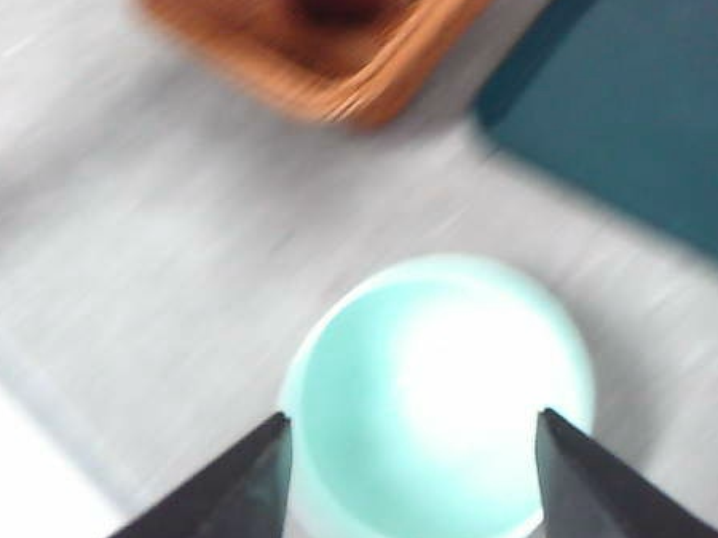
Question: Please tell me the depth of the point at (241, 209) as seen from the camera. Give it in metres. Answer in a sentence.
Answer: I'd estimate 0.418 m.

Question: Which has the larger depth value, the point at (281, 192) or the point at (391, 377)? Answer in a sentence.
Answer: The point at (281, 192) is the farther one.

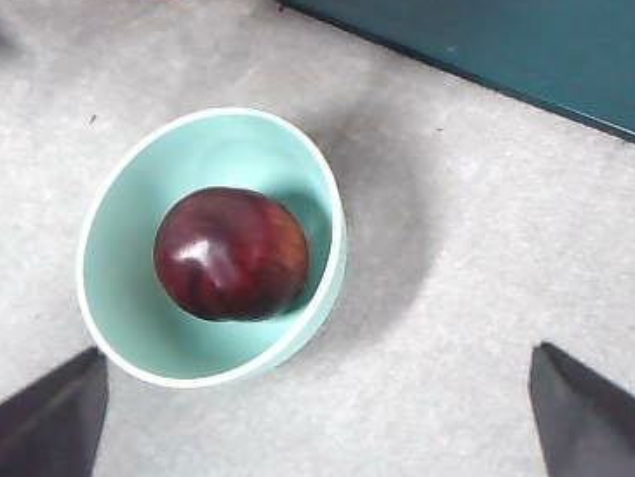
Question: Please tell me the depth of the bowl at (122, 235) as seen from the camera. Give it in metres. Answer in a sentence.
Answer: I'd estimate 0.349 m.

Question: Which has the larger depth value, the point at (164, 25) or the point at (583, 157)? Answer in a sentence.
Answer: The point at (164, 25) is the farther one.

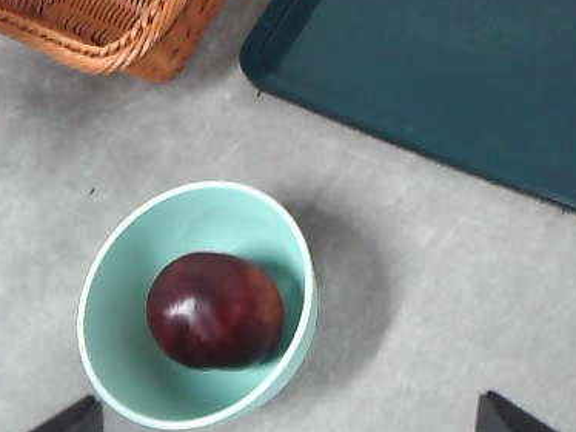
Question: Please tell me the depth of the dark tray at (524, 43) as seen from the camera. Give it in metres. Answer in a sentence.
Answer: I'd estimate 0.373 m.

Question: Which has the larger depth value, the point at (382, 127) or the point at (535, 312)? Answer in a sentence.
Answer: The point at (382, 127) is the farther one.

